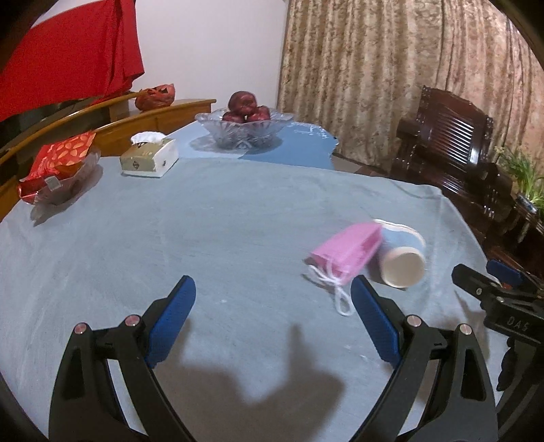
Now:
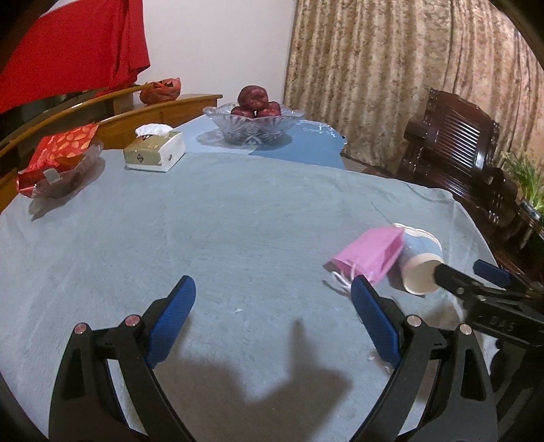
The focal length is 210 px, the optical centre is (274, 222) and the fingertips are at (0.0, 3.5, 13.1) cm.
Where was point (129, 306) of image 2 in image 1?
[127, 303]
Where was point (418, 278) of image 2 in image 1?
[397, 272]
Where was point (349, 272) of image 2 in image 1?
[325, 265]
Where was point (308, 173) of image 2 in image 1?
[294, 174]
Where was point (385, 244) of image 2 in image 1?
[362, 239]
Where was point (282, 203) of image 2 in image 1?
[268, 203]
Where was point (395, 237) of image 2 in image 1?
[372, 231]
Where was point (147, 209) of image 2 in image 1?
[143, 212]
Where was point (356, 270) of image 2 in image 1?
[333, 264]
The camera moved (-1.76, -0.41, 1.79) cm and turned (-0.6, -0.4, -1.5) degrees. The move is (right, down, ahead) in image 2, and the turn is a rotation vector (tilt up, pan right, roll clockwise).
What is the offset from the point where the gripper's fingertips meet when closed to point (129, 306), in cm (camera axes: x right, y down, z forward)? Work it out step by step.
Match in image 1: (127, 303)
Lens distortion: too large to triangulate
Depth by eye: about 15.0 cm
Right of the camera: about -13.5 cm
Down from the camera: about 7.8 cm
Offset = (right, down, depth) - fingertips = (-13.5, 7.8, 15.0) - (0.0, 3.5, 13.1) = (-13.5, 4.3, 1.9) cm
Between the fingers? no
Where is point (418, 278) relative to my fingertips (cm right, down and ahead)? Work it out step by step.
Match in image 1: (397, 272)
Lens distortion: too large to triangulate
Depth by eye: about 17.3 cm
Right of the camera: about 14.9 cm
Down from the camera: about 5.8 cm
Offset = (right, down, depth) - fingertips = (14.9, 5.8, 17.3) - (0.0, 3.5, 13.1) = (14.9, 2.3, 4.2) cm
Between the fingers? no
